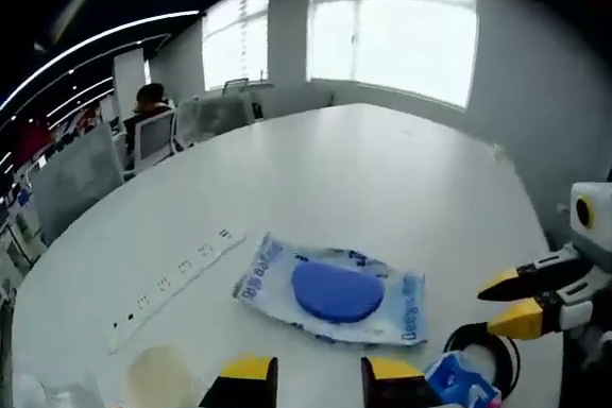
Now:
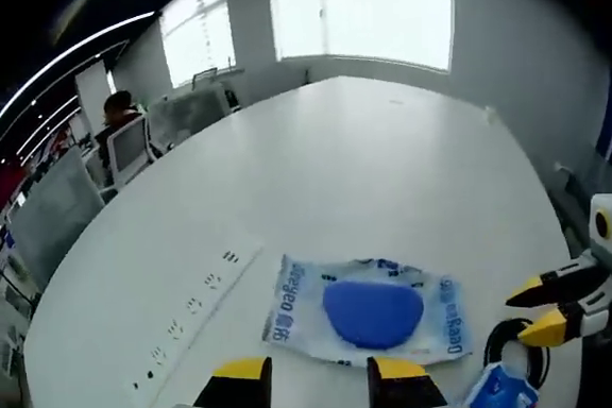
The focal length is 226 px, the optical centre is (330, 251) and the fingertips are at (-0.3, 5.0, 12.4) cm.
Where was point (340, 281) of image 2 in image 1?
[311, 262]
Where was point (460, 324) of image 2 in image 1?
[416, 313]
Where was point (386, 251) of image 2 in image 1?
[360, 246]
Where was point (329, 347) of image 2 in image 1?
[288, 311]
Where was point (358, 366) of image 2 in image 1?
[310, 331]
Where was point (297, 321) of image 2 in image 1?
[265, 285]
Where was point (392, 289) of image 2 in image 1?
[357, 276]
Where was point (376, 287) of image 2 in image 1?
[343, 272]
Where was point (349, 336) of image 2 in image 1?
[308, 306]
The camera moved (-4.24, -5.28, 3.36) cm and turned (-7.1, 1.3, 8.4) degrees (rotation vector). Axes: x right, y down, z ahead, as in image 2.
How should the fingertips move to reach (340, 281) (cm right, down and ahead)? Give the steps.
Same point in image 1: (311, 262)
Lens distortion: small
Corrected for the turn = (311, 262) rotated by (7.1, -1.3, -8.4) degrees = (306, 237)
Disparity in y = 237 - 281 = -44 px
Pixels from centre = 237 - 251 = -14 px
Depth = (focal length × move down - pixels from centre × move ahead) / disparity = (226 × (-5.28) - (-14) × 3.36) / (-44) = (-1193.28 - (-47.04)) / (-44) = -1146.24 / (-44) = 26.1 cm
Right of the camera = (x - centre x) × depth / focal length = (340 - 330) × 26.1 / 226 = 1.2 cm
Down from the camera = (y - centre y) × depth / focal length = (281 - 251) × 26.1 / 226 = 3.5 cm
From the fingertips = (right, down, depth) - fingertips = (1.2, 3.5, 26.1) - (-0.3, 5.0, 12.4) = (1.5, -1.5, 13.7) cm
Would closing now pinch that exact spot? no
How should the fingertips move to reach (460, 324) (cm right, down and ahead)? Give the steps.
Same point in image 1: (416, 313)
Lens distortion: too large to triangulate
Estimated depth ≈ 20.5 cm
Right of the camera ≈ 14.0 cm
Down from the camera ≈ 7.8 cm
From the fingertips = (right, down, depth) - fingertips = (14.0, 7.8, 20.5) - (-0.3, 5.0, 12.4) = (14.3, 2.8, 8.1) cm
Would closing now pinch that exact spot? no
